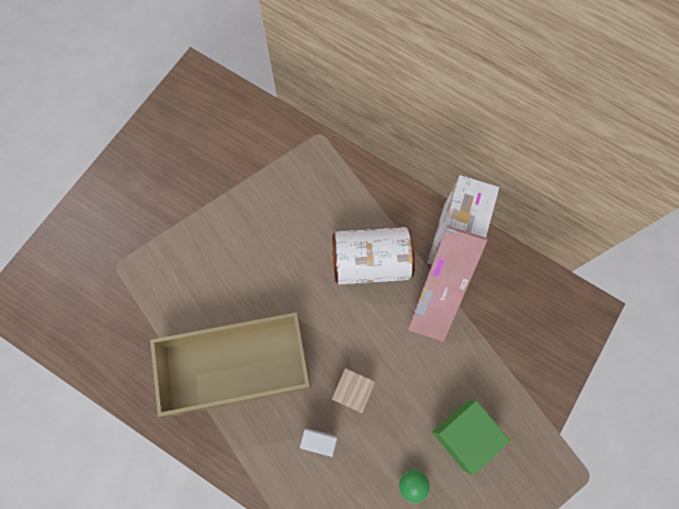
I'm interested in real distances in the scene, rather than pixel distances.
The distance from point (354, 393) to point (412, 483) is 13.1 centimeters.
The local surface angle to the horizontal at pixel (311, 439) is 0 degrees.
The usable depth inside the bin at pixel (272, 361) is 5.6 centimeters.
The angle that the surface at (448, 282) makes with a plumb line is 41 degrees.
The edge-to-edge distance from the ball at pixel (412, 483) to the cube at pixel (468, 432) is 4.4 centimeters.
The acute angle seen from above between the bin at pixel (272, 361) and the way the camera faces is 78 degrees.
